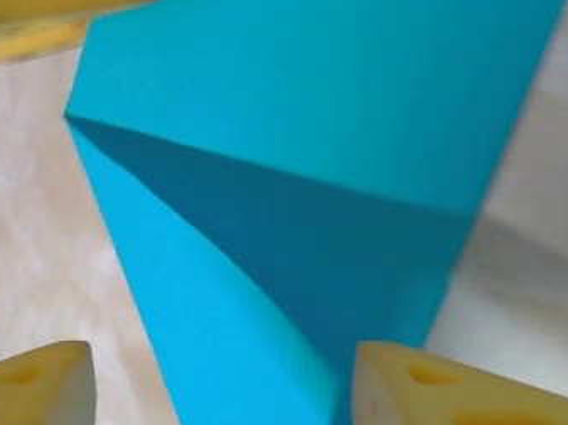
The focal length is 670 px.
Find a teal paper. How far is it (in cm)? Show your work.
Location: (294, 125)
Endpoints: (108, 18), (490, 176)
Size in pixels = sqrt((490 - 108)**2 + (176 - 18)**2) = 413 px
Real size ~ 9.1 cm
Distance from the camera = focal length * real size / size in pixels = 670 * 9.1 / 413 = 14.8 cm
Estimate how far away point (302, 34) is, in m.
0.142
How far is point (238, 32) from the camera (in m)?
0.147
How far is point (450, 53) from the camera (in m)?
0.131
